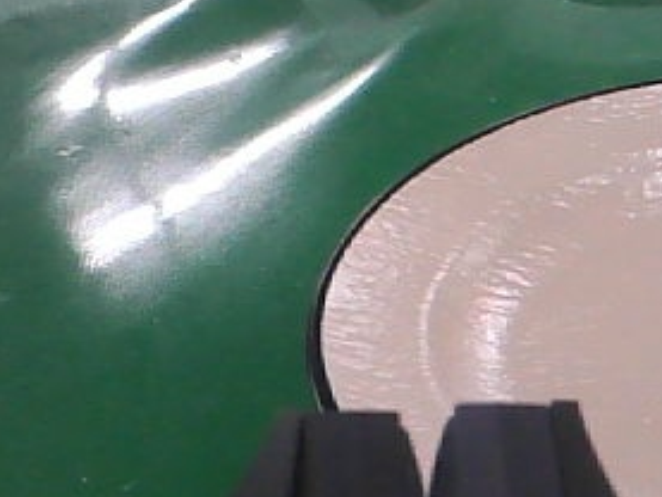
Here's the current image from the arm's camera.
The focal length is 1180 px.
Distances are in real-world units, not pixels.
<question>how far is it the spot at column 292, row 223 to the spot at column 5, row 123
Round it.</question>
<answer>Roughly 0.21 m</answer>
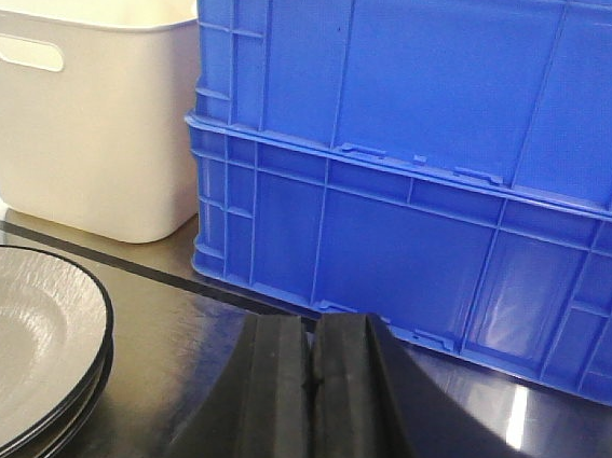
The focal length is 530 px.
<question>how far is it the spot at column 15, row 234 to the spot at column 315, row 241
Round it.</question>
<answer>Roughly 0.34 m</answer>
